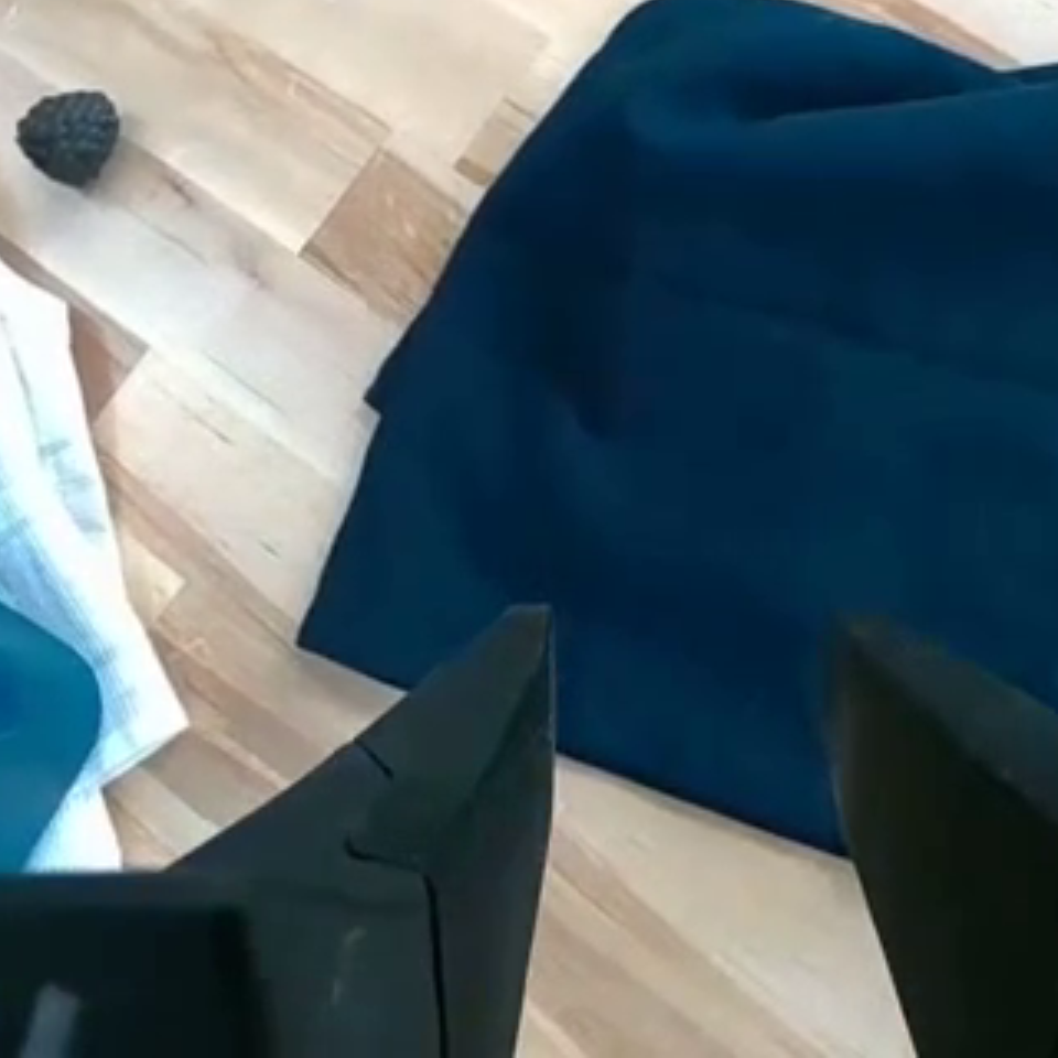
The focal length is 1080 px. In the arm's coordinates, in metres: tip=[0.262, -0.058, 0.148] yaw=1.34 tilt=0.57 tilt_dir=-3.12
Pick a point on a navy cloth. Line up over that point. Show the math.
Navy cloth: pixel (884, 332)
Going straight down, the gripper lands at: (740, 661)
Gap right in the picture ≈ 0.035 m
Gap up in the picture ≈ 0.078 m
Picture right, in the arm's axes = (cos(yaw), sin(yaw)) = (cos(1.34), sin(1.34)) = (0.229, 0.973)
Picture up, in the arm's axes = (-sin(yaw), cos(yaw)) = (-0.973, 0.229)
Move = gap right × picture right + gap up × picture up = 0.035 × (0.229, 0.973) + 0.078 × (-0.973, 0.229) = (-0.068, 0.052) m
Target = tip + move = (0.262, -0.058) + (-0.068, 0.052) = (0.194, -0.006) m
Distance to move = √((-0.068)² + 0.052²) = 0.086 m
Lined up already (within 0.02 m)? 0.086 ≥ 0.02, so no
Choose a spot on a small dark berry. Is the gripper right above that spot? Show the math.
Small dark berry: pixel (67, 130)
Going straight down, the gripper lands at: (740, 661)
Gap right in the picture ≈ -0.180 m
Gap up in the picture ≈ 0.143 m
Picture right, in the arm's axes = (cos(yaw), sin(yaw)) = (cos(1.34), sin(1.34)) = (0.229, 0.973)
Picture up, in the arm's axes = (-sin(yaw), cos(yaw)) = (-0.973, 0.229)
Move = gap right × picture right + gap up × picture up = -0.180 × (0.229, 0.973) + 0.143 × (-0.973, 0.229) = (-0.180, -0.142) m
Target = tip + move = (0.262, -0.058) + (-0.180, -0.142) = (0.082, -0.200) m
Distance to move = √((-0.180)² + (-0.142)²) = 0.229 m
Lined up (within 0.02 m)? 0.229 ≥ 0.02, so no
